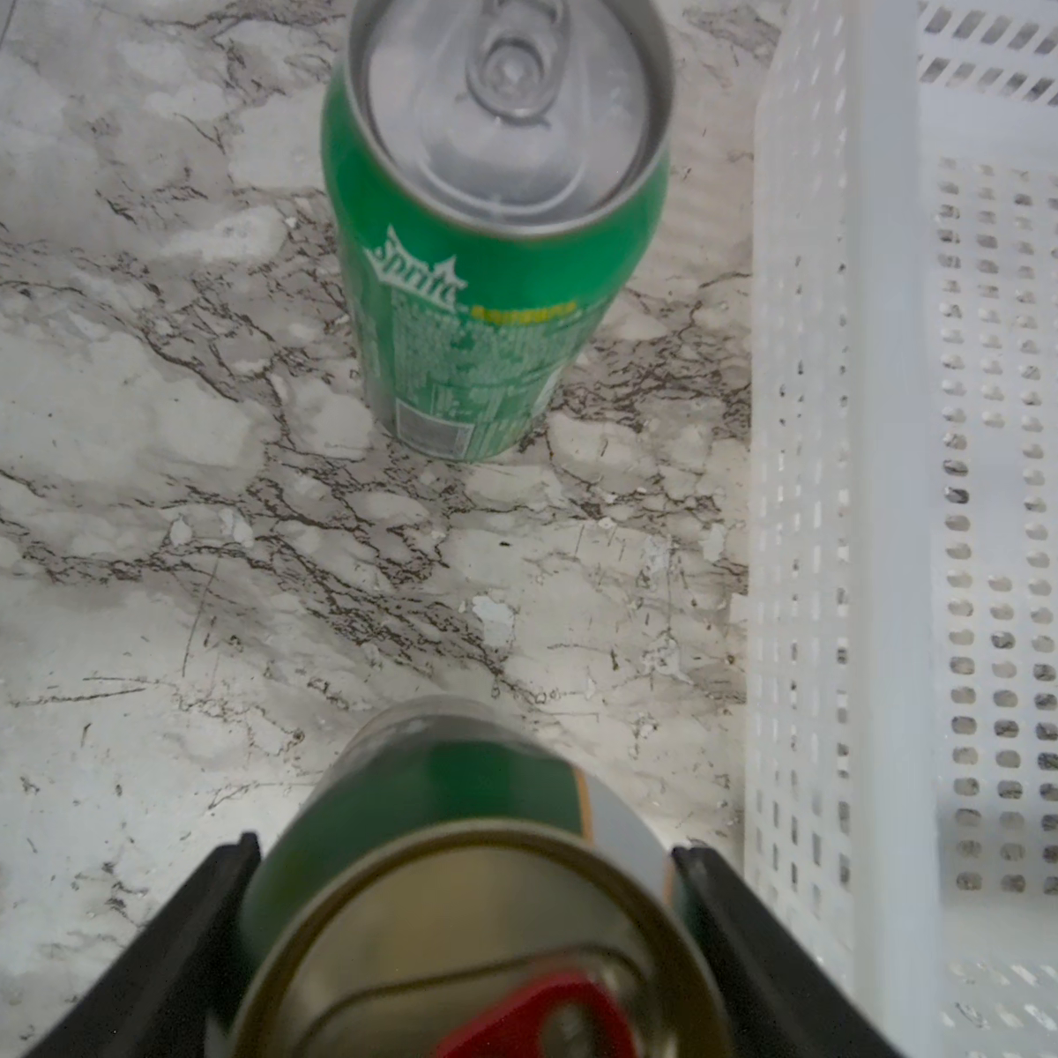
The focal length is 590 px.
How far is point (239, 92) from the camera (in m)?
0.211
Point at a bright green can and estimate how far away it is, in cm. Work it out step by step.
Location: (494, 115)
Opposite edges: (339, 230), (654, 230)
Size in the image = 654 - 339 = 315 px
Real size ≈ 5.5 cm
Depth = focal length * real size / size in the image = 590 * 5.5 / 315 = 10.3 cm
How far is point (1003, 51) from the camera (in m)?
0.205
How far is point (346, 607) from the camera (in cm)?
19.2
